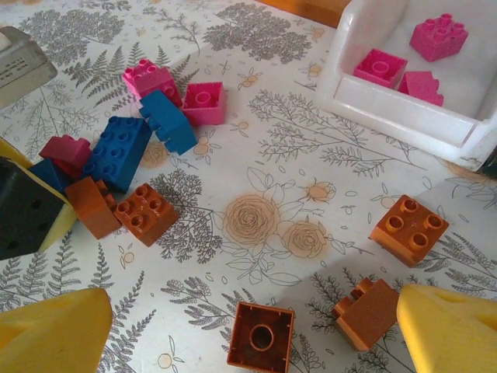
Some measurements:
1. Which way, left or right in the camera view, would the orange-brown brick at x=145, y=213 need to slide to close the horizontal gap with the orange-brown lego at x=409, y=229?
right
2. Sweeping across the image from its right edge, which of the orange-brown lego at x=409, y=229 or the studs-up brick at x=112, y=163 would the gripper draw level with first?
the orange-brown lego
3. If this photo were flipped top-to-bottom, on which side would the orange-brown brick at x=145, y=213 appear, left or right?
left
4. If the gripper's shell got scuffed by the studs-up brick at x=112, y=163, which side, left or right in the camera's view, would the scuff least likely be on?
right
